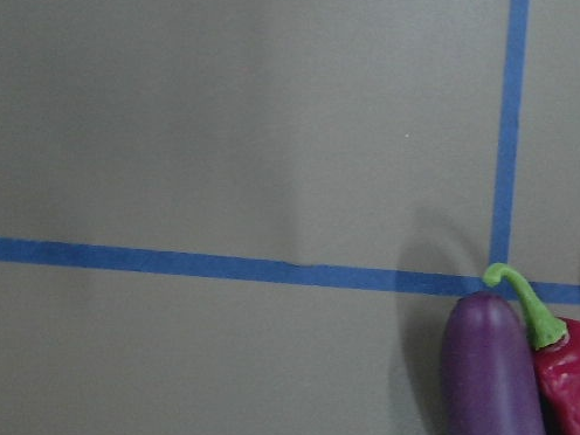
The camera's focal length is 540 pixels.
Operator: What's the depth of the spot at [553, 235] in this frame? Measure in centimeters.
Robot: 25.9 centimeters
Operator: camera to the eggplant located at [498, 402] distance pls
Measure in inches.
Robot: 8.5 inches
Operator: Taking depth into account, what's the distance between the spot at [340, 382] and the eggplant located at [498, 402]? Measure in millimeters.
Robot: 69 millimeters
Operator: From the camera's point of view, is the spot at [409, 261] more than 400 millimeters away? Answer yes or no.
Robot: No
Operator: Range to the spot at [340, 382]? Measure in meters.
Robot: 0.248 meters
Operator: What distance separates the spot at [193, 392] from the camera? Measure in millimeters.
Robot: 241 millimeters
